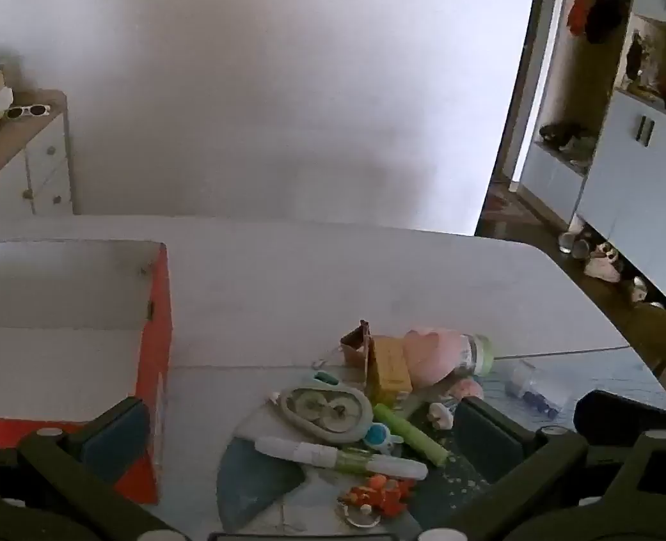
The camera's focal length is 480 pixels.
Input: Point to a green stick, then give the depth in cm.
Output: x=414, y=433, 39.9 cm
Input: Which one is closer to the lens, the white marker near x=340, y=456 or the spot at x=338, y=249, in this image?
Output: the white marker near x=340, y=456
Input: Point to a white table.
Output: x=295, y=277
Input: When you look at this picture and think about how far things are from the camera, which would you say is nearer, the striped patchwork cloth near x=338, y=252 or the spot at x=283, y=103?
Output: no striped patchwork cloth in view
